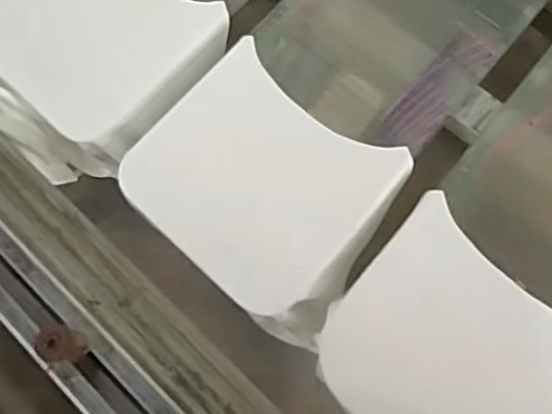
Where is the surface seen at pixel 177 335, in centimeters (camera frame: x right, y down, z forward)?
(-7.3, 9.6, 52.9)

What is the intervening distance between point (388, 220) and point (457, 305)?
0.09 m

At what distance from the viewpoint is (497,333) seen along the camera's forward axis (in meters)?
0.48

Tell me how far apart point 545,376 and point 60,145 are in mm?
481

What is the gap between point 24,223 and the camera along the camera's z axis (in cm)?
56.2

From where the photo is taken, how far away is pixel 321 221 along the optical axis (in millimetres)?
527

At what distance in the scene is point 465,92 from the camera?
1.729 ft

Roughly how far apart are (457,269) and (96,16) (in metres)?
0.41

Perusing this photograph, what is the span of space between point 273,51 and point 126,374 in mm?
288

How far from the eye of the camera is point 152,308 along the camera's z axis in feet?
1.76

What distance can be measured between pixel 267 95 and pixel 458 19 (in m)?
0.19

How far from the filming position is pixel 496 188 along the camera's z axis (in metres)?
0.50

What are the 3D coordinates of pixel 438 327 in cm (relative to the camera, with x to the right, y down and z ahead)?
(13.1, 9.4, 49.4)

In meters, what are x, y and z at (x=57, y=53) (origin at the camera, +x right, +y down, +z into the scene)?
(-0.201, -0.148, 0.596)

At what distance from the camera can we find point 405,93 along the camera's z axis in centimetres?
53.1

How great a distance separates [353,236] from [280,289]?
73mm

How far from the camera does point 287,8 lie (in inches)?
22.43

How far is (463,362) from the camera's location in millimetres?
484
